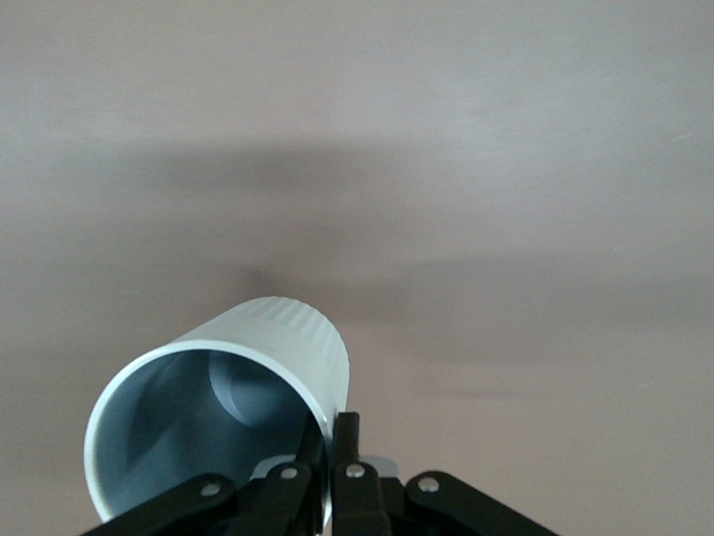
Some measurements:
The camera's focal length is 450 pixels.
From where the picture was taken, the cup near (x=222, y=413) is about 8.4 inches away.
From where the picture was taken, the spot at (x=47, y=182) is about 12.8 inches away.
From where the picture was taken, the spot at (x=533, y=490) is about 14.3 inches away.
